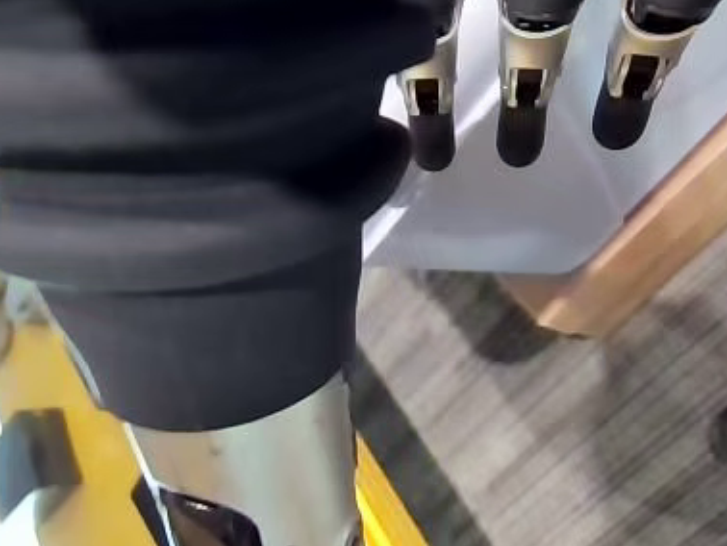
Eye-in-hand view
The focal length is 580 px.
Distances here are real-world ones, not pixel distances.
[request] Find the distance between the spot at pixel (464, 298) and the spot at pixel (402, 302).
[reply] Approximately 90 mm.
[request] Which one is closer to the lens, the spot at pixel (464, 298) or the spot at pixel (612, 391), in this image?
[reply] The closer one is the spot at pixel (612, 391).
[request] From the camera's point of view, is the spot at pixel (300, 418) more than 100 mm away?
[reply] no
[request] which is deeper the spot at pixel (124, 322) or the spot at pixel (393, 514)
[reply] The spot at pixel (393, 514) is deeper.
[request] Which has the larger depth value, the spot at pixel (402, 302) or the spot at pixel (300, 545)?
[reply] I think the spot at pixel (402, 302).
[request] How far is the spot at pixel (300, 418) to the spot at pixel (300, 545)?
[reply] The distance is about 24 mm.
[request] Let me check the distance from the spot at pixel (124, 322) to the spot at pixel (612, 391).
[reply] Approximately 613 mm.
